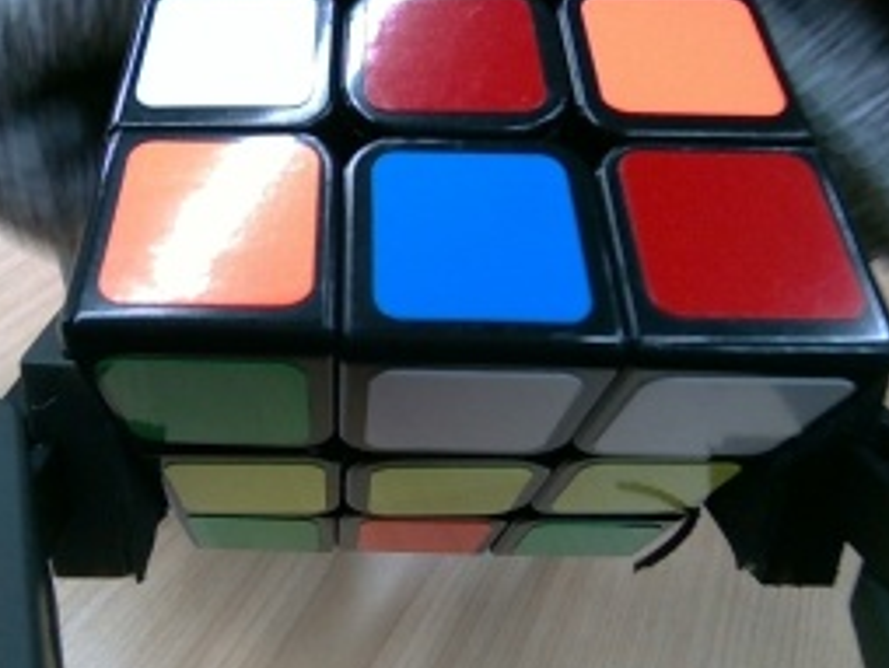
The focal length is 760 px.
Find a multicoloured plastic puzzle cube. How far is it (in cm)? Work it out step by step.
Pixel: (474, 295)
Edges: (101, 210), (843, 219)
Size in pixels = sqrt((843 - 101)^2 + (219 - 210)^2) = 742 px
Physical size: about 6.6 cm
Depth = focal length * physical size / size in pixels = 760 * 6.6 / 742 = 6.8 cm
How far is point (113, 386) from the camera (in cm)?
6.8
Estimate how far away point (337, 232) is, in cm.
6.6
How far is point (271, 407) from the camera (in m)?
0.07
